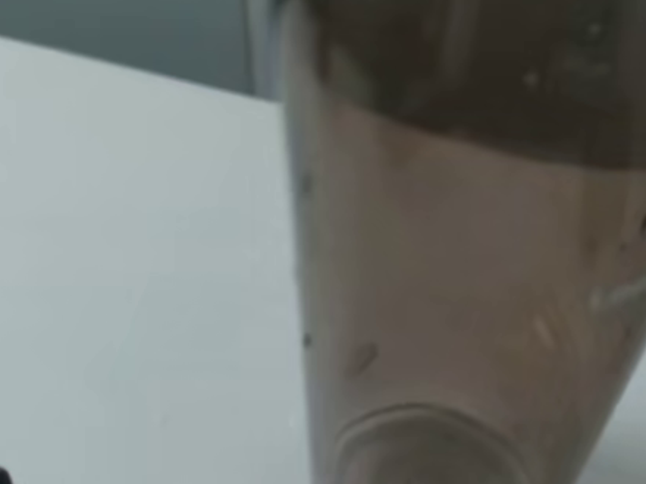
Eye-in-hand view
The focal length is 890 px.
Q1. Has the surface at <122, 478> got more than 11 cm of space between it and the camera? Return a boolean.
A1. true

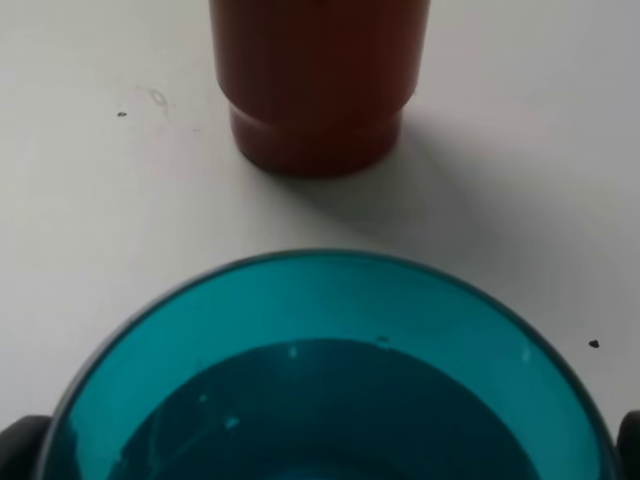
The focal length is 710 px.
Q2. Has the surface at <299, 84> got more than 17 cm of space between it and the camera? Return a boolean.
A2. true

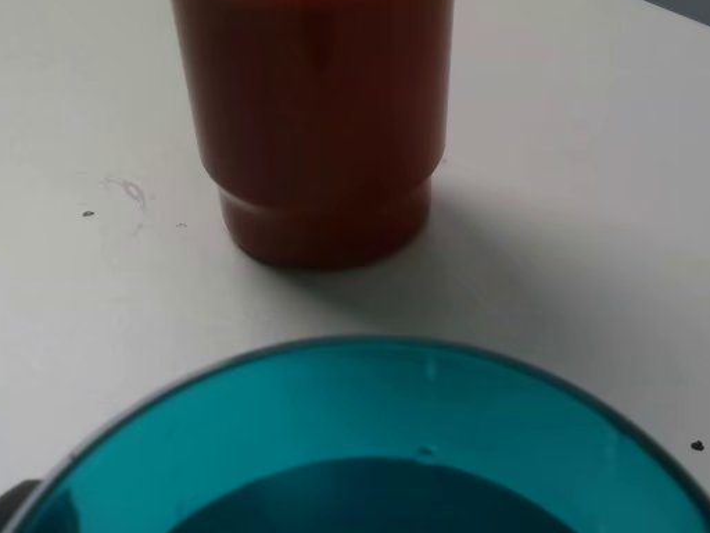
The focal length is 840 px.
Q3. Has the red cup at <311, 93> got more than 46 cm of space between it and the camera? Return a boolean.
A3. false

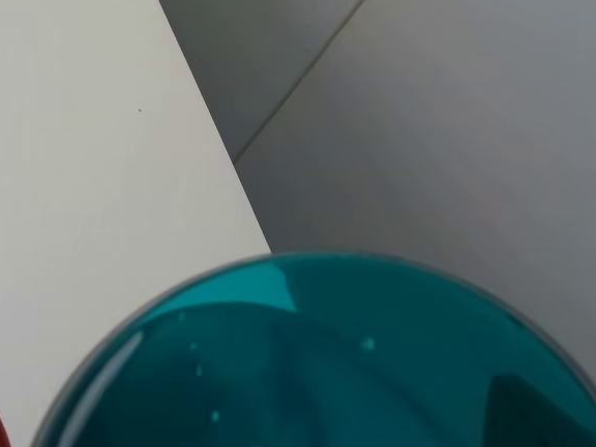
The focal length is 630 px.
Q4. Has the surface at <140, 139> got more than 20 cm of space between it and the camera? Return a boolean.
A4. true

